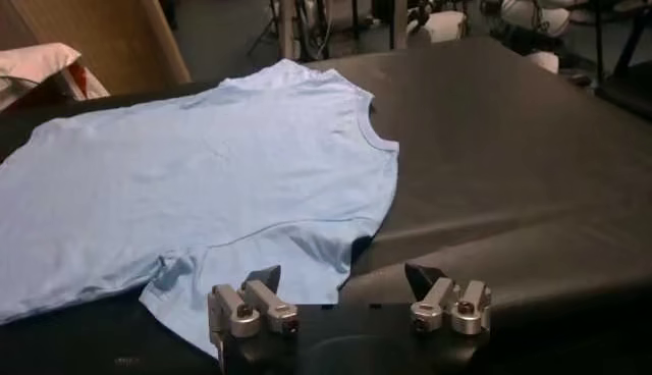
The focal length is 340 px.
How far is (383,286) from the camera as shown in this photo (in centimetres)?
27.9

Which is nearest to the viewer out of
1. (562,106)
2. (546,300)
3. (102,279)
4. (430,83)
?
(546,300)

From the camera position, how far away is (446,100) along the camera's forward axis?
52.3cm

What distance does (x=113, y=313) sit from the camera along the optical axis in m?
0.30

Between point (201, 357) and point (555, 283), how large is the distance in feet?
0.93

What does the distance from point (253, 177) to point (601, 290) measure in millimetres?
350

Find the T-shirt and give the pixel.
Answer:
[205,173]

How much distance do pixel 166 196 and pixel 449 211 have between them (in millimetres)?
323

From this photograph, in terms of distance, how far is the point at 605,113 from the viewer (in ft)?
1.46

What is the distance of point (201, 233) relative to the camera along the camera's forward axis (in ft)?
1.13

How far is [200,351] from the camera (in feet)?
0.83

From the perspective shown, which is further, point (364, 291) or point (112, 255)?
point (112, 255)

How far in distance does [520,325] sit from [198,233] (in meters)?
0.30

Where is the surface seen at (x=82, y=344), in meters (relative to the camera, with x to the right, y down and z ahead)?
(-0.204, 0.125, 0.275)

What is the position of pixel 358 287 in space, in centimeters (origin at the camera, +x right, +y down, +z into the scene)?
(2.5, 7.9, 28.0)

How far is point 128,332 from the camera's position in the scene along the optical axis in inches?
10.85

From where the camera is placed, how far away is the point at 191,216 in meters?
0.37

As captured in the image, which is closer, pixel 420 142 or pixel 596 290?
pixel 596 290
